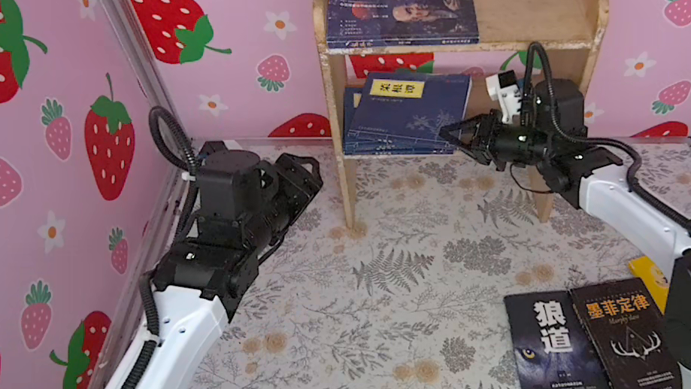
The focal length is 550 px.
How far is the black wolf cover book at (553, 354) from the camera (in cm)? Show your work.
Real size ≈ 13.4 cm
Endpoints: (514, 362), (592, 346)
Apparent size = √((592 - 514)² + (362 - 346)²) = 80 px
Depth = focal length × real size / apparent size = 550 × 13.4 / 80 = 92.1 cm
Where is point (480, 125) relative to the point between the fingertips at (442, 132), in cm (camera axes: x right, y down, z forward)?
5.5, -0.5, -4.6
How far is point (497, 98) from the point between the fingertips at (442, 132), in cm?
10.2
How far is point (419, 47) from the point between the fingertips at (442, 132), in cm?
15.9
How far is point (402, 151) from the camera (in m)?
0.920
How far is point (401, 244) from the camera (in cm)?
106.7
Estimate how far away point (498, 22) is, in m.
0.796
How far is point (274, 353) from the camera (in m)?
0.931
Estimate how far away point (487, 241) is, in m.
1.077
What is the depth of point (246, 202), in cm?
58.6
